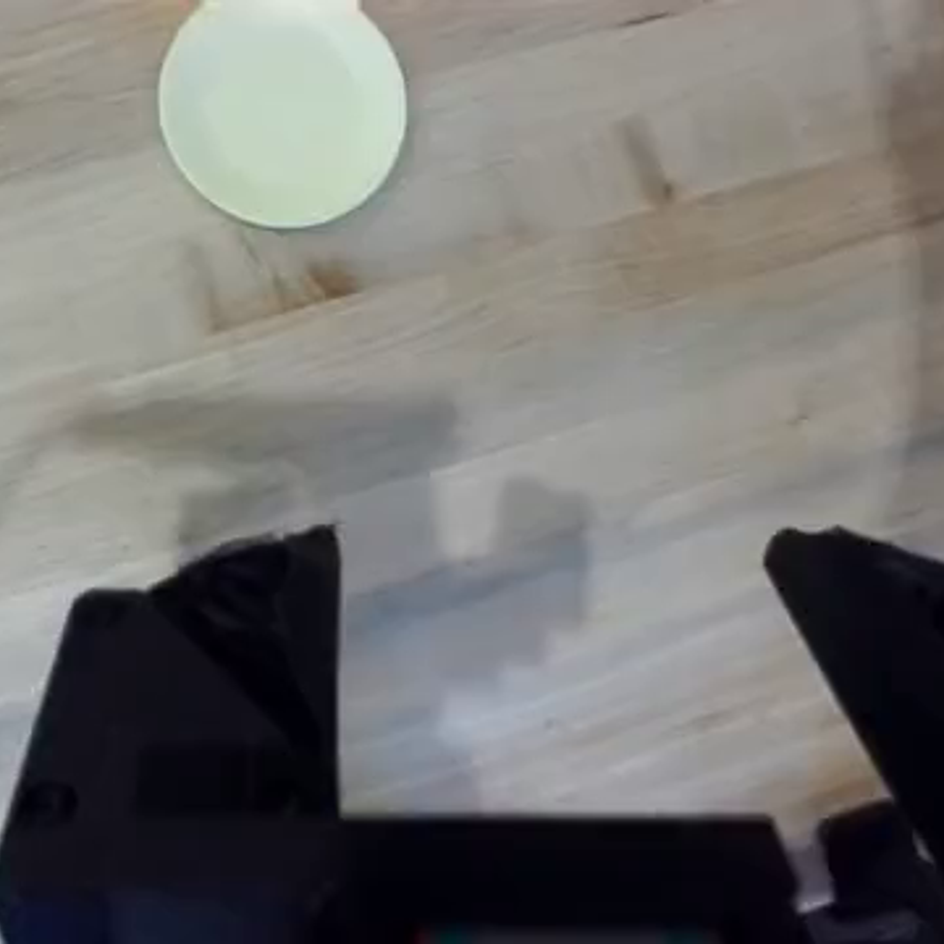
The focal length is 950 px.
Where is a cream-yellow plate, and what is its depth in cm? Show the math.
Position in the image: (279, 77)
Endpoints: (161, 114), (405, 114)
Size in pixels = 405 - 161 = 244 px
Real size ≈ 11.3 cm
Distance from the camera = focal length · real size / size in pixels = 950 · 11.3 / 244 = 44.0 cm
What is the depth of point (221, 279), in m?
0.448
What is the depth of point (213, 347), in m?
0.448
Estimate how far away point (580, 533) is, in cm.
46.7
